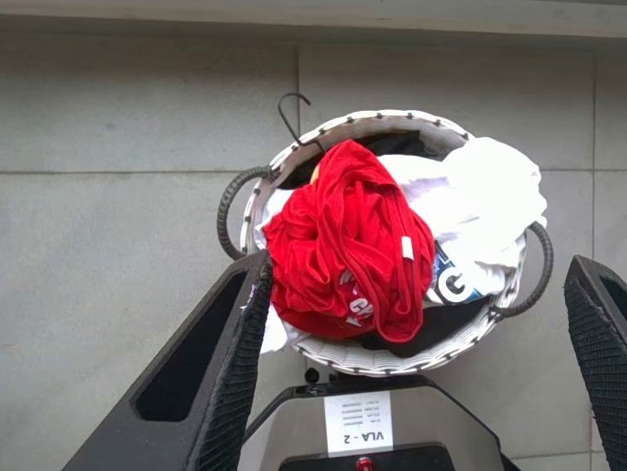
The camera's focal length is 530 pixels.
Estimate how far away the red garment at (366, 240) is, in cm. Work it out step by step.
Physical size ≈ 21.4 cm
Edge pixels: (266, 234), (433, 245)
Size in pixels = √((433 − 266)² + (245 − 234)²) = 167 px
Distance = focal length × physical size / size in pixels = 530 × 21.4 / 167 = 67.9 cm
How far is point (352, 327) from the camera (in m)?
0.691
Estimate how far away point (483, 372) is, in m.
1.145
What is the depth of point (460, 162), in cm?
71.2
